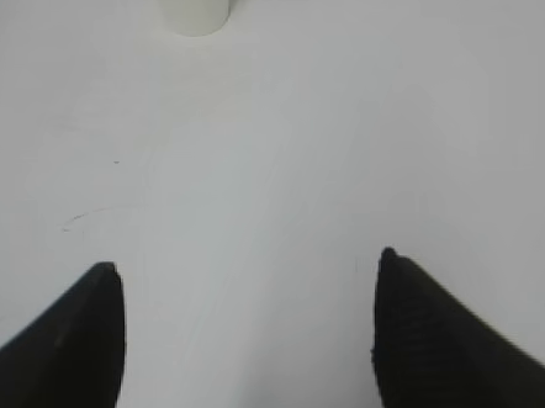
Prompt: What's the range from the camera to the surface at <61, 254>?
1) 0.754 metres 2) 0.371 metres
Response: 2) 0.371 metres

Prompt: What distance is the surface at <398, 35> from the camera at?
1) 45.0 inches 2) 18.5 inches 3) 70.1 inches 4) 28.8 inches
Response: 2) 18.5 inches

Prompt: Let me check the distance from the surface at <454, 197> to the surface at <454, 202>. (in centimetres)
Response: 0.4 centimetres

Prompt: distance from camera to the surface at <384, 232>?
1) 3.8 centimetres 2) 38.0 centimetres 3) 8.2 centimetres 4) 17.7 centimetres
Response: 2) 38.0 centimetres

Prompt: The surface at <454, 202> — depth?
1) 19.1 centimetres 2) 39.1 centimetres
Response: 2) 39.1 centimetres

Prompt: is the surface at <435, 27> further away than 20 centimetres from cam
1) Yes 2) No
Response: 1) Yes

